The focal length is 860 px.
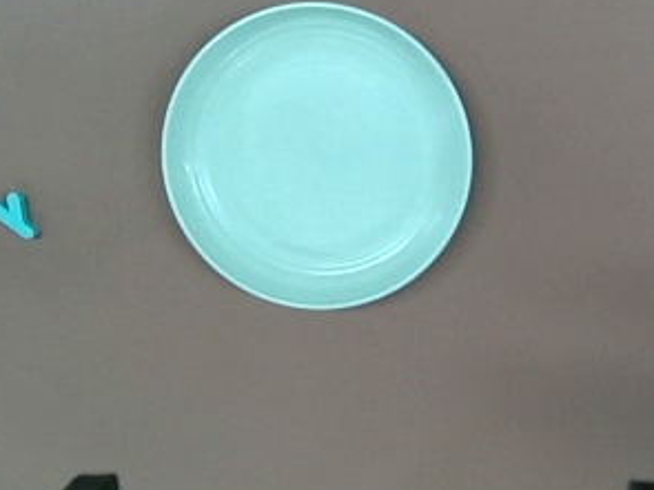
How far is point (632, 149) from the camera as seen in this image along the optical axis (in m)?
0.550

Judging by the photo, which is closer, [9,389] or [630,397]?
[630,397]

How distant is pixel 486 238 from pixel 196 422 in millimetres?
246

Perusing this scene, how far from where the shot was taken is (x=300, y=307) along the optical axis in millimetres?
584

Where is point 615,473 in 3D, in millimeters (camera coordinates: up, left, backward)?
(-165, -208, -608)

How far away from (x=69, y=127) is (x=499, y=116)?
28.7 cm

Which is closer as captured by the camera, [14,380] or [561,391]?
[561,391]

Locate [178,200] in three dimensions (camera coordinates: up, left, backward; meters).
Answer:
(0.030, 0.095, -0.575)

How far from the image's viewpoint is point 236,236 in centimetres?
58.9

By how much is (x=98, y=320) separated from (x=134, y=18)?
210 mm

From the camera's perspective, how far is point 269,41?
21.71 inches

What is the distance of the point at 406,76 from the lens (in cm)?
54.6

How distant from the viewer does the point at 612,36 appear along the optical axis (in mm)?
534

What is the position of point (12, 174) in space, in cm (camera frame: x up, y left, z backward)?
(4.9, 21.1, -60.8)

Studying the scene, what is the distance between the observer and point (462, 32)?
0.545 meters

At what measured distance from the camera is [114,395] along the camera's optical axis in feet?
2.100

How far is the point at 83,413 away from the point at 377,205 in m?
0.263

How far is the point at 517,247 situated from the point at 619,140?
99mm

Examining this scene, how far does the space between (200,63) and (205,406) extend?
245 mm

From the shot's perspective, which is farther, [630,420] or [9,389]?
[9,389]

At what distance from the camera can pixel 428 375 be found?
60.7cm
